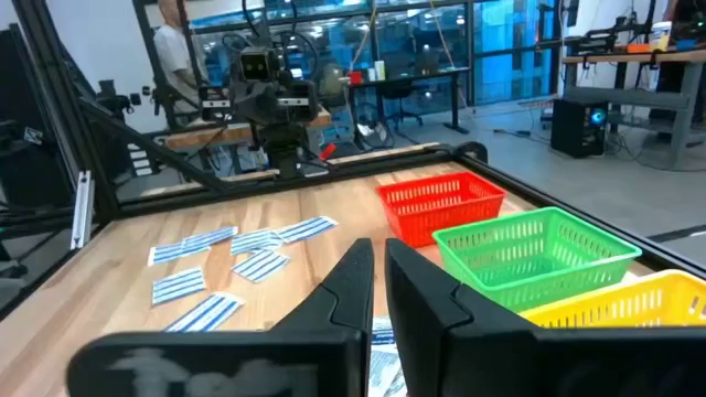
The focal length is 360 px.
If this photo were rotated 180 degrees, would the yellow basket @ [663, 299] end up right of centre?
no
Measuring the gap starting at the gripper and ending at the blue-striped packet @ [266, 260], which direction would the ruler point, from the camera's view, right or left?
left
